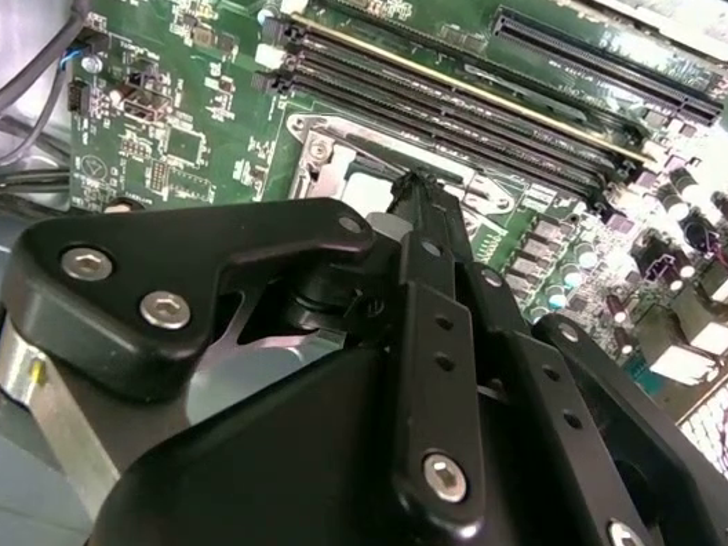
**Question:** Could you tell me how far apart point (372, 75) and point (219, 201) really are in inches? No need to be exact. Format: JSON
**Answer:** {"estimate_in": 4}

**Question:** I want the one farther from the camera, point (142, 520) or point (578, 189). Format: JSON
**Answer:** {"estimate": "point (578, 189)"}

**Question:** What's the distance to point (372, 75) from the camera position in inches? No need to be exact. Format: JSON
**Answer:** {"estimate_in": 8}

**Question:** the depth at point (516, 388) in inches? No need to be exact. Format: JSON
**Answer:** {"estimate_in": 4}

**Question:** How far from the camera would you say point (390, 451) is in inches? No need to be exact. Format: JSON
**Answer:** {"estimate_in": 3}

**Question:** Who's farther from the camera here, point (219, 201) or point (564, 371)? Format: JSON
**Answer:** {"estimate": "point (219, 201)"}

